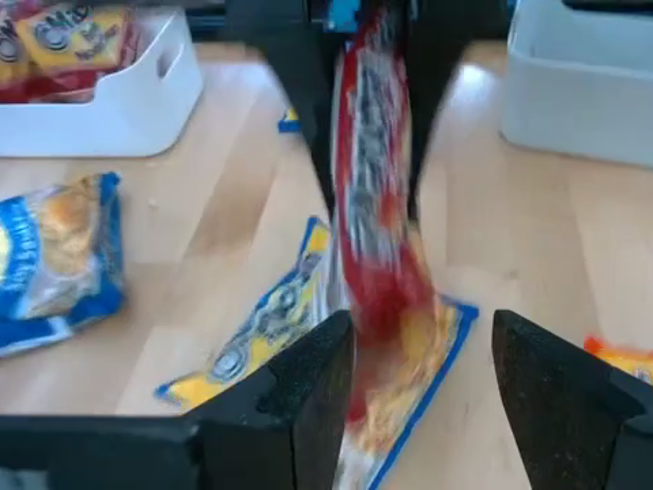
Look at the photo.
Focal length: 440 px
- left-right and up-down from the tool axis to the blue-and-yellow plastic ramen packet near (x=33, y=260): 24.0 centimetres to the left and 4.9 centimetres down
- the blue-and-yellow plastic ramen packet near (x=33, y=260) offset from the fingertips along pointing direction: 17.0 centimetres
